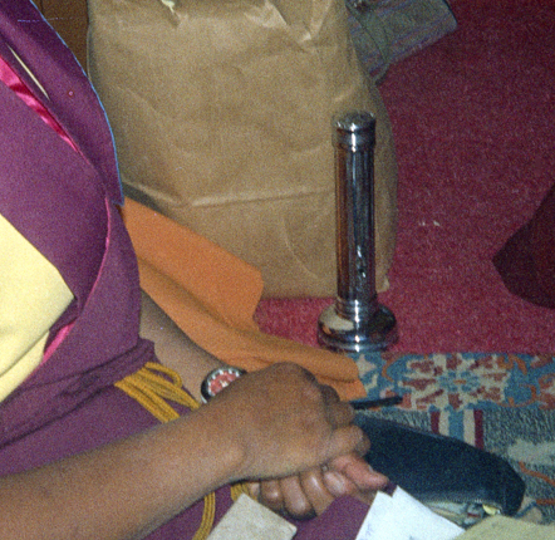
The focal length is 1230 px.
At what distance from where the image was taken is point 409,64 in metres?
2.86

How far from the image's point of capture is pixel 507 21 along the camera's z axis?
3.06 m

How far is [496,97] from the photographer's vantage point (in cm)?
272

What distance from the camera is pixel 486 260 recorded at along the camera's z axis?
7.19 ft

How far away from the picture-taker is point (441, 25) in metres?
2.86

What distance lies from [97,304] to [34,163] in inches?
6.3

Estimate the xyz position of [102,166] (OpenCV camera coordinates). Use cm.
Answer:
(-17, -10, 116)

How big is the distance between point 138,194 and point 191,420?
98 cm

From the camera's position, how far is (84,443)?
103 centimetres

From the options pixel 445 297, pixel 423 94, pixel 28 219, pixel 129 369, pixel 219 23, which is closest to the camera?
pixel 28 219

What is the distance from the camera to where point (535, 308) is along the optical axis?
2.06 meters

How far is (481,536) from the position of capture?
0.98 m

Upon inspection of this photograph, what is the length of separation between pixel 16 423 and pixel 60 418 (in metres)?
0.05

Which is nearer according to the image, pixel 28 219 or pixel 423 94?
pixel 28 219

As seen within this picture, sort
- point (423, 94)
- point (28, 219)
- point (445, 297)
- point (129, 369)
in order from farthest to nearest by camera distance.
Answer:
point (423, 94), point (445, 297), point (129, 369), point (28, 219)

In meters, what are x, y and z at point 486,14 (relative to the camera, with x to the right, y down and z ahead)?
(0.53, -0.65, 3.10)

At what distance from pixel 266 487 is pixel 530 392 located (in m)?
0.82

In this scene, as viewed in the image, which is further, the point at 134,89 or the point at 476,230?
the point at 476,230

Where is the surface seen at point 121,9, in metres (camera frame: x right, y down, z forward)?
(-0.23, -0.38, 1.76)

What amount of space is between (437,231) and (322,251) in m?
0.37

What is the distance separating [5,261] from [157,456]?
0.19 metres

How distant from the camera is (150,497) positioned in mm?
934

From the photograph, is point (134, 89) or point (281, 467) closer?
point (281, 467)
